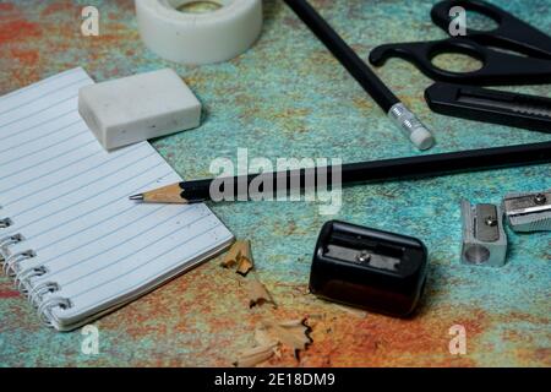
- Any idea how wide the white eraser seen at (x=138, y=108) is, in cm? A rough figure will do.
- 2 cm.
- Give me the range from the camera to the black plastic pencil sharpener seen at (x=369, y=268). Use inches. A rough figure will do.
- 16 in.
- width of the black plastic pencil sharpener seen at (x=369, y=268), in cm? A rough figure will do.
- 2 cm.
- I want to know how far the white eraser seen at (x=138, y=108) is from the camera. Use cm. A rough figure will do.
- 47 cm.
